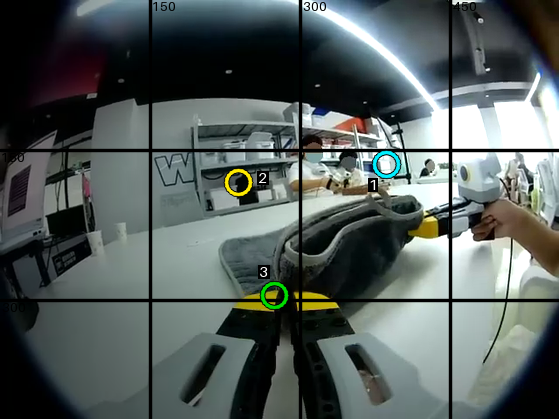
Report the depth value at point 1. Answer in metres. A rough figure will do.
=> 4.3 m
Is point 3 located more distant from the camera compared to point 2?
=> no
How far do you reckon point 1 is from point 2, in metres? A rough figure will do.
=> 3.9 m
